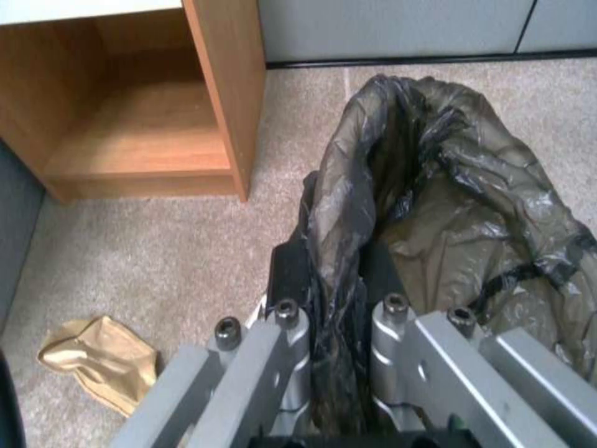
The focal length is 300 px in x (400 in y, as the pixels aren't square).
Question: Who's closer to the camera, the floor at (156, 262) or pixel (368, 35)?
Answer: The floor at (156, 262), by the look of it.

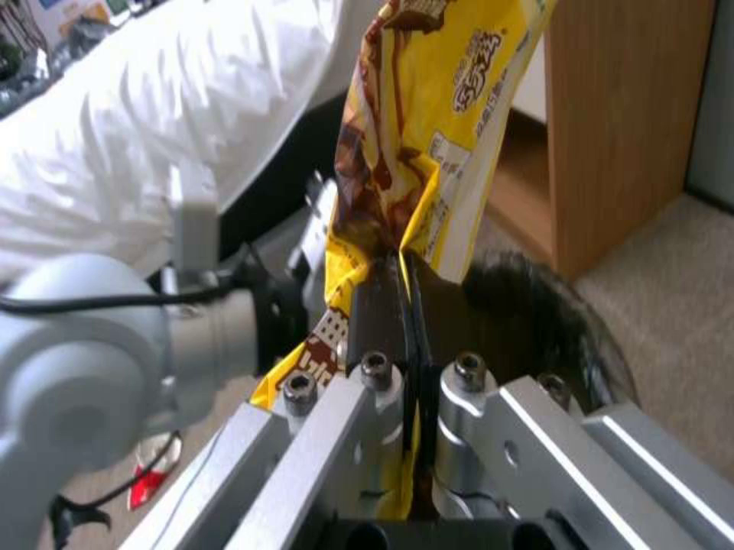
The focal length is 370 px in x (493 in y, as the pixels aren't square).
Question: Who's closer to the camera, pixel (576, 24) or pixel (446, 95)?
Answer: Pixel (446, 95), by the look of it.

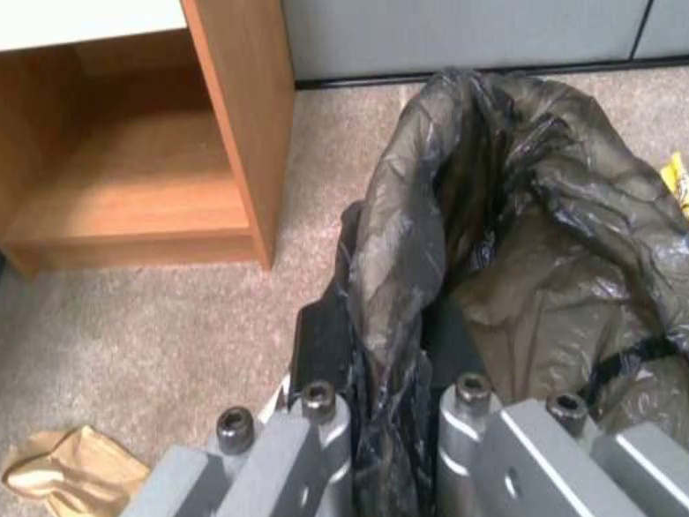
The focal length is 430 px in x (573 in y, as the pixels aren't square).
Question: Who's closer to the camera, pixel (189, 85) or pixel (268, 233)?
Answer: Pixel (268, 233), by the look of it.

